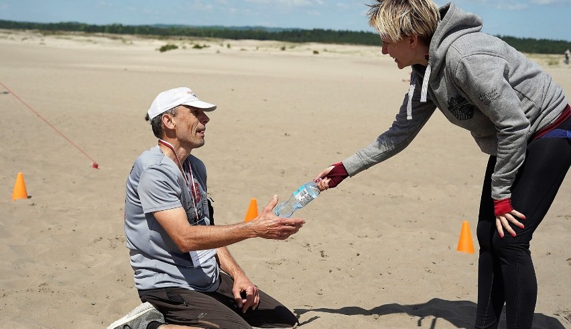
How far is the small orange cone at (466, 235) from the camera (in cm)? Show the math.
Edge pixels: (467, 221), (461, 252)
True span ≈ 33.5 cm
Span in the image = √((467 - 461)² + (252 - 221)²) = 32 px
Focal length ≈ 590 px
Depth = focal length × true span / span in the image = 590 × 33.5 / 32 = 617.7 cm
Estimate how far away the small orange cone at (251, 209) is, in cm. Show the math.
Edge pixels: (254, 198), (246, 221)
True span ≈ 29.1 cm
Span in the image = √((254 - 246)² + (221 - 198)²) = 24 px
Depth = focal length × true span / span in the image = 590 × 29.1 / 24 = 715.4 cm
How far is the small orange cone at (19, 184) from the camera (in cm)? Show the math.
Edge pixels: (18, 172), (21, 199)
True span ≈ 33.5 cm
Span in the image = √((21 - 18)² + (199 - 172)²) = 27 px
Depth = focal length × true span / span in the image = 590 × 33.5 / 27 = 732.0 cm
